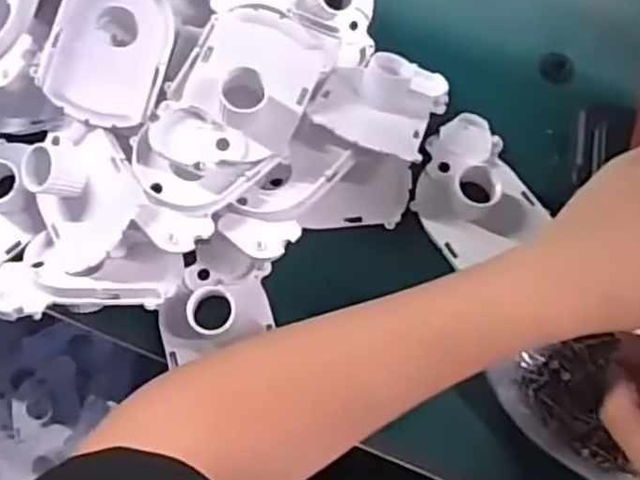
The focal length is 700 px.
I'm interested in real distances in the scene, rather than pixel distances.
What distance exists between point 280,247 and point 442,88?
0.152 metres

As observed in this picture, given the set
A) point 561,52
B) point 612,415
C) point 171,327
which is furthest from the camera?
point 561,52

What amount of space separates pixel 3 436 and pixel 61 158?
1.309 ft

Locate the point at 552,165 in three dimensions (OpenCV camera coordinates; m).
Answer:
(0.145, -0.047, 0.456)

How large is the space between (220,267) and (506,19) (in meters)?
0.256

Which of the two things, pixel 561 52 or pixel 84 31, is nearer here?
pixel 84 31

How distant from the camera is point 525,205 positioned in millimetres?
437

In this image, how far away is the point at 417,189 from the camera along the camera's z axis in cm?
43.5

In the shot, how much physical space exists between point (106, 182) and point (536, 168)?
0.267 metres

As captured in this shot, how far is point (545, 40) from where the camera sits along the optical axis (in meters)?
0.469

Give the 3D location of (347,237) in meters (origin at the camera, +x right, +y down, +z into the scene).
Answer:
(0.016, -0.002, 0.429)

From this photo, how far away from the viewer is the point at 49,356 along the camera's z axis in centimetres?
66.7

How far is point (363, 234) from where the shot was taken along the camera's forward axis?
0.431 metres

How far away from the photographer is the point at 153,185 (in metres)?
0.381

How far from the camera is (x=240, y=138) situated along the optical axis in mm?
382

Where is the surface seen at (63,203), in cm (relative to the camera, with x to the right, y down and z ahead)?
(-14.7, -2.1, 39.2)

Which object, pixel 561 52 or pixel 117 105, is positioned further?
pixel 561 52

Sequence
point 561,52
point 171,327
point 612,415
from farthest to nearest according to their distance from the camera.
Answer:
point 561,52 → point 171,327 → point 612,415

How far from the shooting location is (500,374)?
15.88 inches

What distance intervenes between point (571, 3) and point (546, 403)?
0.260m

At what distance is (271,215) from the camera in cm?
38.9

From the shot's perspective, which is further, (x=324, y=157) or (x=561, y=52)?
(x=561, y=52)

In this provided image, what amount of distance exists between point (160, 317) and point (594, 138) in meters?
0.282
